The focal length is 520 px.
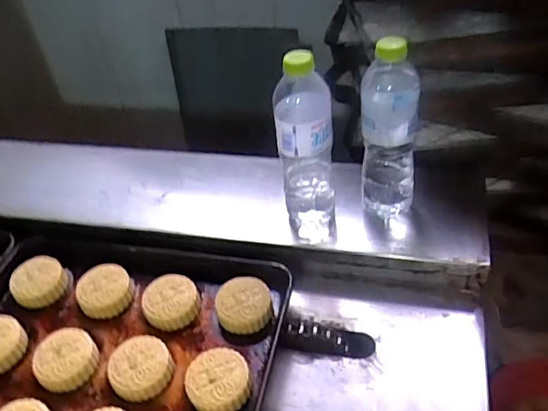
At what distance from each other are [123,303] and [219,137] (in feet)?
2.83

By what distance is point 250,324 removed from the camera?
60.2 cm

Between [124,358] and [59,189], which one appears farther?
[59,189]

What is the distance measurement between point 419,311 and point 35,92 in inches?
51.21

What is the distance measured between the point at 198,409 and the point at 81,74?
3.803ft

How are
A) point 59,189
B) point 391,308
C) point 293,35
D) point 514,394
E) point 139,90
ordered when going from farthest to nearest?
point 139,90, point 293,35, point 514,394, point 59,189, point 391,308

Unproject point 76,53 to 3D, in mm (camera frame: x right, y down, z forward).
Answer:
(-527, -405, 1386)

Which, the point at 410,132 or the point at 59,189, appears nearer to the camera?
the point at 410,132

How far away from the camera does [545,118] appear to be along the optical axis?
0.82 meters

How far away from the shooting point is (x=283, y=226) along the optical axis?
681mm

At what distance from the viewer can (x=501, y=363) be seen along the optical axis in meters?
0.98

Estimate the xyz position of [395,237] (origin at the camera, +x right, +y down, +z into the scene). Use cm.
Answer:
(15.6, 4.1, 66.6)

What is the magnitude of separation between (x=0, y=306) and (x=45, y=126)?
3.381 feet

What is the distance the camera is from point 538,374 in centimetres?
95.9

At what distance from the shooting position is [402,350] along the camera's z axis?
59.5 cm

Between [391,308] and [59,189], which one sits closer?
[391,308]

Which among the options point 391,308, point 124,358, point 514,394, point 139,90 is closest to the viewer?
point 124,358

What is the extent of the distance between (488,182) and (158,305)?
580mm

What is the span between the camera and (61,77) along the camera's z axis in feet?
4.78

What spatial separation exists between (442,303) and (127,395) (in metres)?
0.39

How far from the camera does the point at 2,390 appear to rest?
1.934 ft

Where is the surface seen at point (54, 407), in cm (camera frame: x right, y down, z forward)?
(-24.0, 22.1, 56.8)

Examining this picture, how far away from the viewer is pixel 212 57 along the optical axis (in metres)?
1.25
